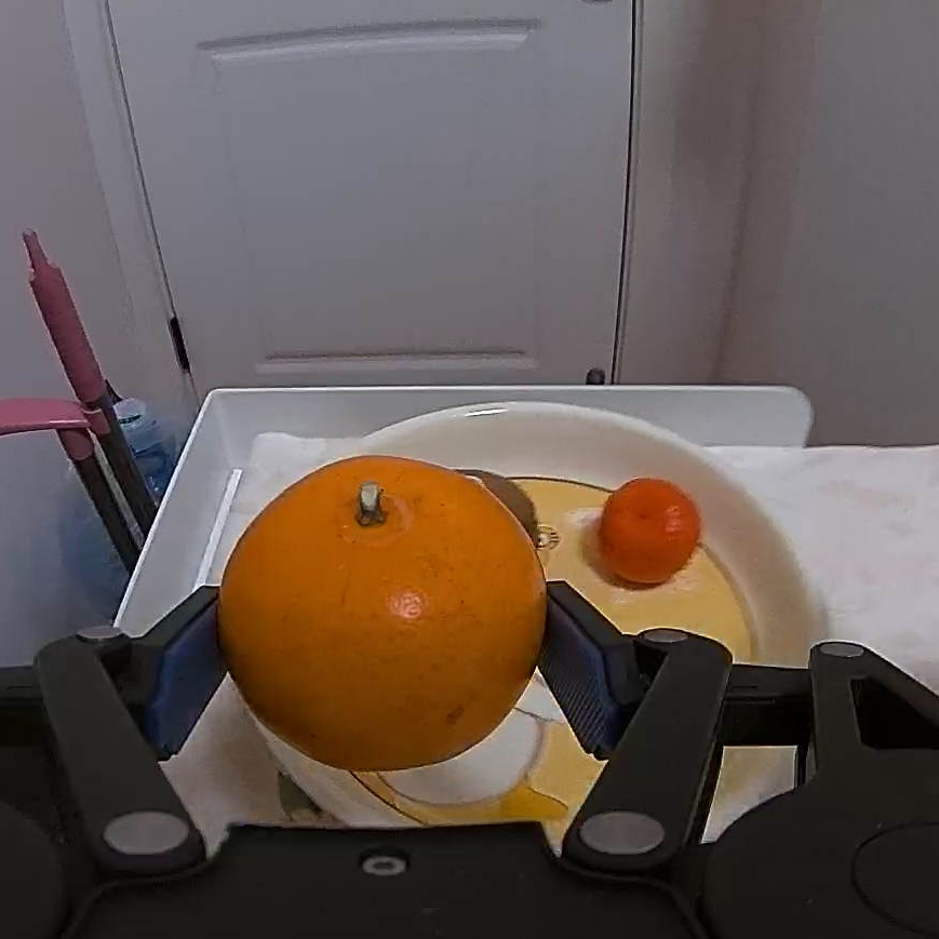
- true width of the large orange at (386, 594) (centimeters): 5
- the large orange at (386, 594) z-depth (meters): 0.12
